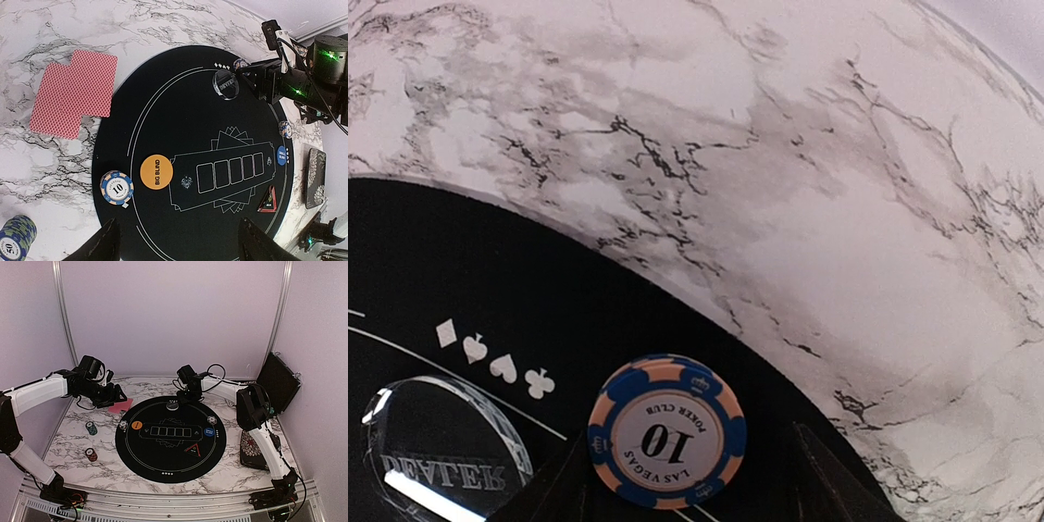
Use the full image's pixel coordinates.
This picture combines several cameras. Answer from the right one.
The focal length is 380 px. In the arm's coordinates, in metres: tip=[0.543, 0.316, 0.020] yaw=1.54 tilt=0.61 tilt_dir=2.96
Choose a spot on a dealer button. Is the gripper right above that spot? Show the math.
Dealer button: pixel (441, 457)
Going straight down, the gripper lands at: (691, 449)
Offset right in the picture ≈ -0.074 m
Offset up in the picture ≈ -0.007 m
Picture right, in the arm's axes = (cos(yaw), sin(yaw)) = (cos(1.54), sin(1.54)) = (0.031, 1.000)
Picture up, in the arm's axes = (-sin(yaw), cos(yaw)) = (-1.000, 0.031)
Move = offset right × picture right + offset up × picture up = -0.074 × (0.031, 1.000) + (-0.007) × (-1.000, 0.031) = (0.005, -0.074) m
Goal = tip + move = (0.543, 0.316) + (0.005, -0.074) = (0.548, 0.242) m
Length of the move = √(0.005² + (-0.074)²) = 0.074 m
Lined up (within 0.02 m)? 0.074 ≥ 0.02, so no
